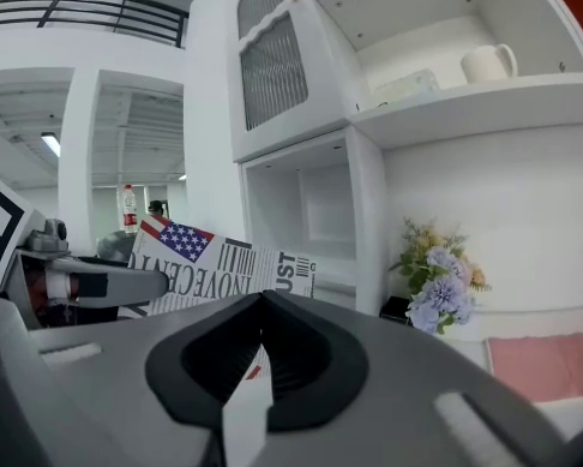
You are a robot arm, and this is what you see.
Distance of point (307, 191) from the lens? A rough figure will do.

613 mm.

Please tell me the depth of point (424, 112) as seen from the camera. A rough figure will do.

233 mm.

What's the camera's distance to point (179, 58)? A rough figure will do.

1073 mm.

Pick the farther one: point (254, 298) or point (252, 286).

Point (252, 286).

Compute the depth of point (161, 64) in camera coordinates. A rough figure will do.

967 mm.

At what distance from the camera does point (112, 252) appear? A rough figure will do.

558 mm.

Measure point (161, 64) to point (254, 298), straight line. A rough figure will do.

2137 mm.

